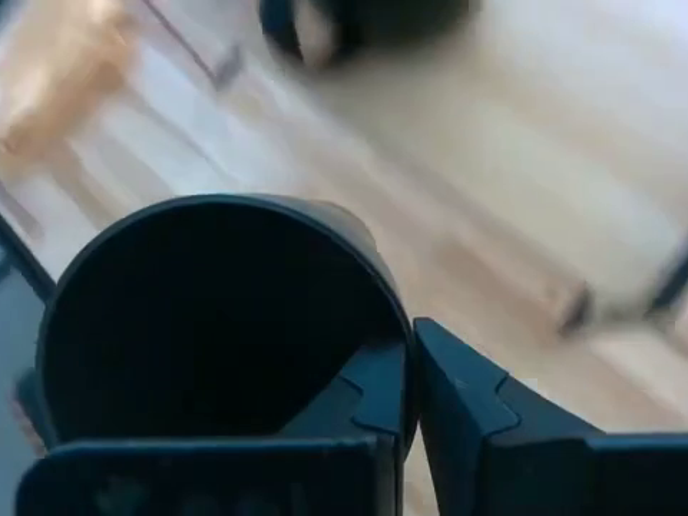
Input: Give a pixel on a black cup, and its distance along the optical axis in inches.
Output: [220, 316], 5.7 inches
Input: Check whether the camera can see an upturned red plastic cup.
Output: no
Input: in the picture how much farther away the spot at [235, 132] is than the spot at [265, 406]
Give it in inches.
Output: 11.6 inches
Input: What's the 3D distance the spot at [599, 349] to the spot at [446, 483] in inches?
Output: 12.1 inches
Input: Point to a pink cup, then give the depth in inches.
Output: no pink cup in view
